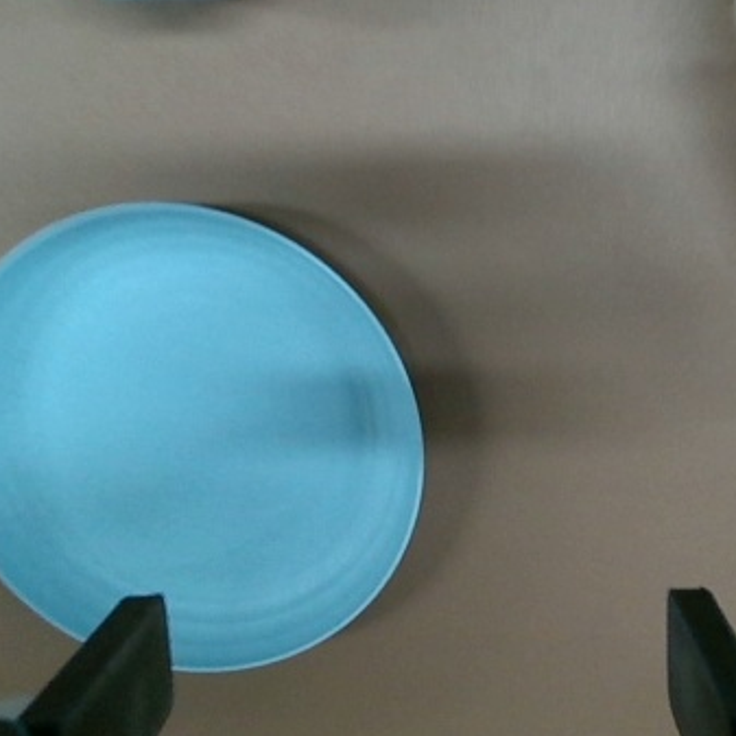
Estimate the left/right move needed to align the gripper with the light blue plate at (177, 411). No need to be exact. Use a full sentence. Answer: For the fingers to line up with the light blue plate at (177, 411), the hand should shift 11 cm to the left.
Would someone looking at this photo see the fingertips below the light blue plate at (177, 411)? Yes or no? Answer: Yes.
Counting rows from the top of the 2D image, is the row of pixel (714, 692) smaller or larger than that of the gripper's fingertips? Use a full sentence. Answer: The row number is larger for pixel (714, 692).
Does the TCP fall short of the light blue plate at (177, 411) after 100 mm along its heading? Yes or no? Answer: yes
